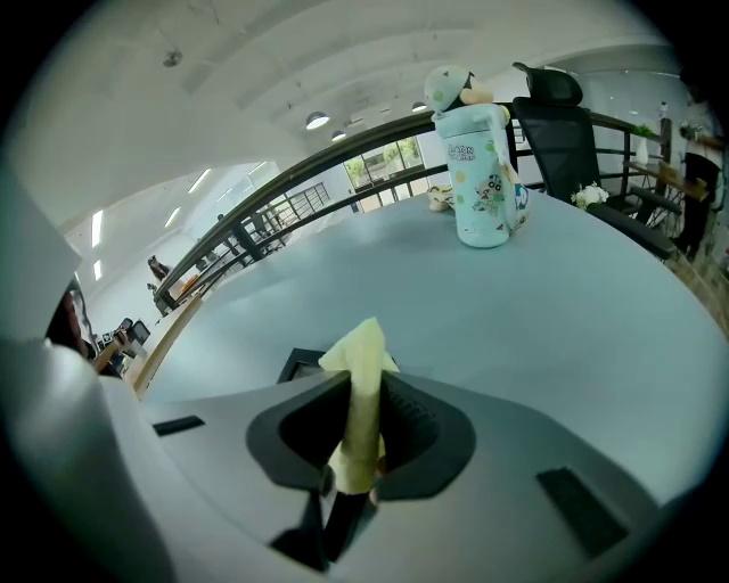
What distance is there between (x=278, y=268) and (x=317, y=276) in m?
0.207

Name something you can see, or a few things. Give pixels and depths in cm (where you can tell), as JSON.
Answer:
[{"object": "pale yellow cloth", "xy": [362, 376], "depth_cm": 8.9}, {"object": "black chair", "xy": [558, 125]}]

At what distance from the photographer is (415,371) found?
0.404 feet

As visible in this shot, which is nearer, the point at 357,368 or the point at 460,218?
the point at 357,368

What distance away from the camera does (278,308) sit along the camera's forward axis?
0.278 m

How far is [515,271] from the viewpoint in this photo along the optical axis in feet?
0.493

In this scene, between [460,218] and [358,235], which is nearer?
[460,218]

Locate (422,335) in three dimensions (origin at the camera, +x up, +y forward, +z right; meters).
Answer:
(-0.047, 0.146, 0.054)

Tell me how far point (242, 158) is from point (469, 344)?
4.644m

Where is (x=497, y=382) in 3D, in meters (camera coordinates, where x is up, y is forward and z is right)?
(-0.070, 0.091, 0.095)

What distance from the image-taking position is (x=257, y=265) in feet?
1.934

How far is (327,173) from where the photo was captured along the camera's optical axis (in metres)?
5.709

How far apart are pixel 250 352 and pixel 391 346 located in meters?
0.208

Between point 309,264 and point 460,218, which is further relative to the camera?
point 309,264

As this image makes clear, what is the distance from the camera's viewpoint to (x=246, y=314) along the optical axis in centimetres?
30.9

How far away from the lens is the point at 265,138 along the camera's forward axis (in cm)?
323.9

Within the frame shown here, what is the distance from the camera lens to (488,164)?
0.416 ft

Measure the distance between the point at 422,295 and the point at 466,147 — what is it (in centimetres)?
16.5
